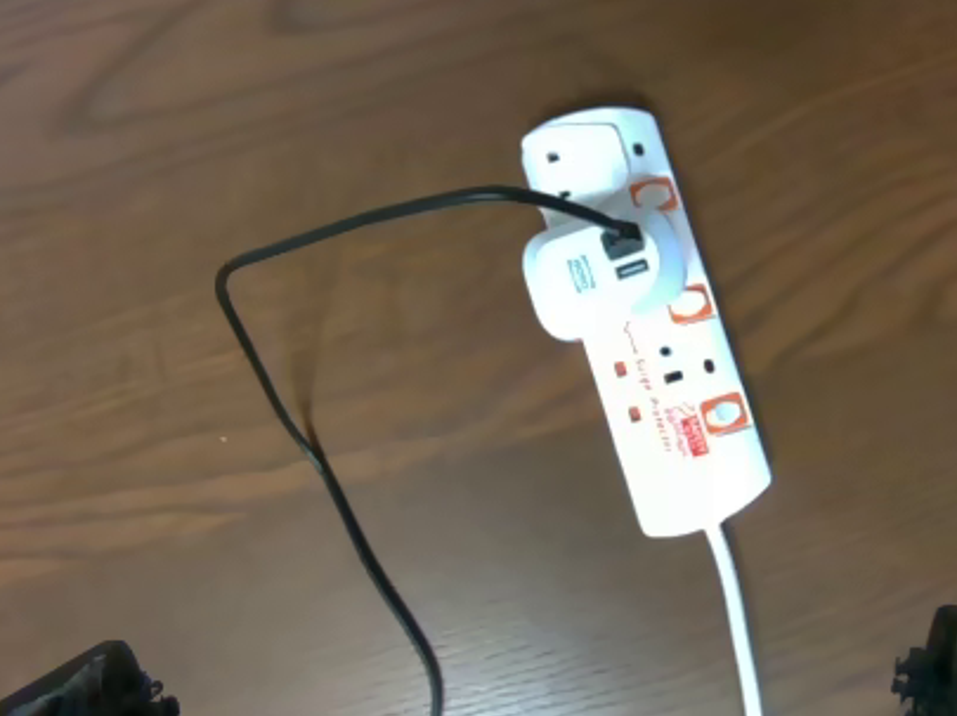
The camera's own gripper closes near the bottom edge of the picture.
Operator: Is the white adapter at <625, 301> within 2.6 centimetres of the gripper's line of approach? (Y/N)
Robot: N.
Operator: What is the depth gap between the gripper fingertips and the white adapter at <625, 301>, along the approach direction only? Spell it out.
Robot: Twenty-five centimetres.
